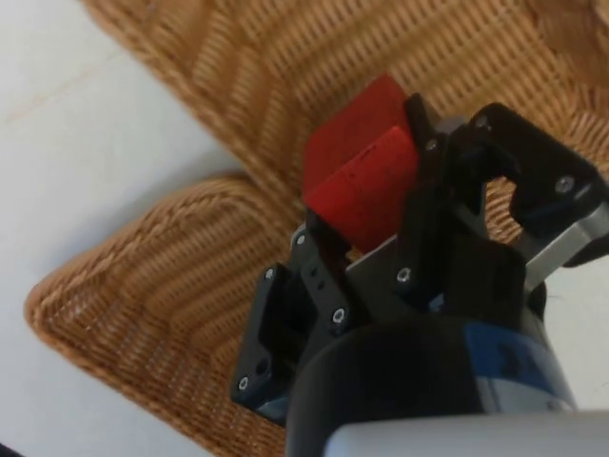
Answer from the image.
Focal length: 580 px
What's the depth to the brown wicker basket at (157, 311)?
approx. 17.7 in
